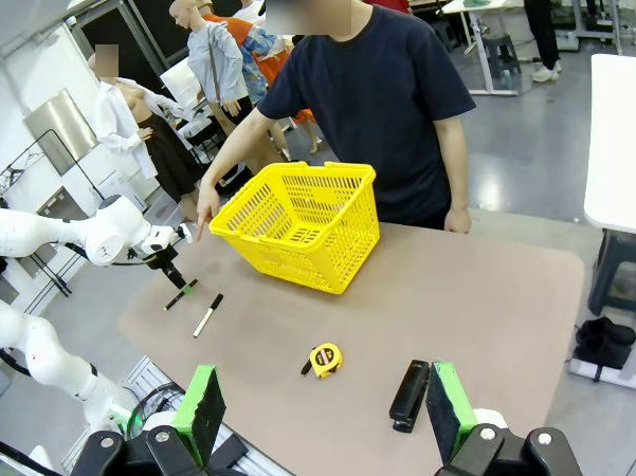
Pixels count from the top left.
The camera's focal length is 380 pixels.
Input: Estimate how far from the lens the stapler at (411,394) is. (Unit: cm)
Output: Around 55.7 centimeters
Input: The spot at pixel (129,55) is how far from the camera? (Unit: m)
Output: Around 3.655 meters
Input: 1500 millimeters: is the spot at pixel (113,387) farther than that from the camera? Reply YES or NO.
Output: NO
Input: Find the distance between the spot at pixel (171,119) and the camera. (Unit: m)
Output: Around 2.789 meters
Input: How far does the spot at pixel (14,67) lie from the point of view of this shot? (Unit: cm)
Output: Around 276.6 centimeters
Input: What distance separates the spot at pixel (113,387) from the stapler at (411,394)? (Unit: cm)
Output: Around 87.8 centimeters
